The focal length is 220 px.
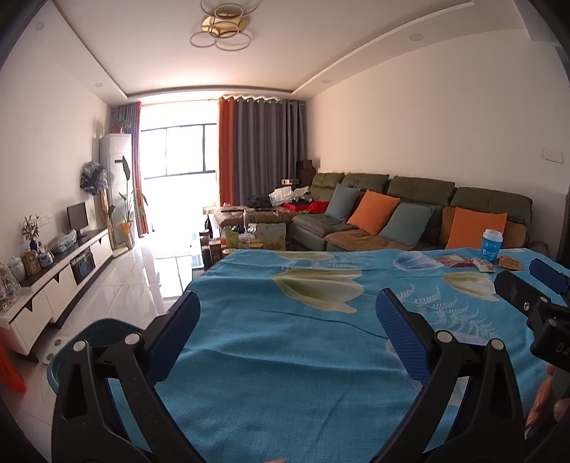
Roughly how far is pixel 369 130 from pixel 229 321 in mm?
2538

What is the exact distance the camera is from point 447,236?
1.209 metres

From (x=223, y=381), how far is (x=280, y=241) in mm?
1004

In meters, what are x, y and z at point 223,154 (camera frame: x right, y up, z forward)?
(-1.000, 1.185, 3.197)

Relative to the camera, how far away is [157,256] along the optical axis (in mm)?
2255

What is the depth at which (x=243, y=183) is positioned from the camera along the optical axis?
11.228 feet

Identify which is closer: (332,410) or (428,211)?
(332,410)

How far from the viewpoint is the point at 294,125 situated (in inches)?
137.16

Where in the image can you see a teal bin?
(93, 338)

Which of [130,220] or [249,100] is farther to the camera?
[249,100]

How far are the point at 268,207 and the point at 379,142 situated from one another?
1.573 meters

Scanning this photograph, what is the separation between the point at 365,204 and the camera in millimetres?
1865

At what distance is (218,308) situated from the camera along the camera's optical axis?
0.255 meters

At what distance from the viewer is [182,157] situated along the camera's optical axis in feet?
10.644

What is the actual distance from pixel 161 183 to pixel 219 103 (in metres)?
1.640

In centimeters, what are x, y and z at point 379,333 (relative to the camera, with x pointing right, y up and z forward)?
(10.1, -11.4, 20.7)

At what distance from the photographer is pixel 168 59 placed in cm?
158.6

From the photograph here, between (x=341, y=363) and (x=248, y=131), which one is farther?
(x=248, y=131)
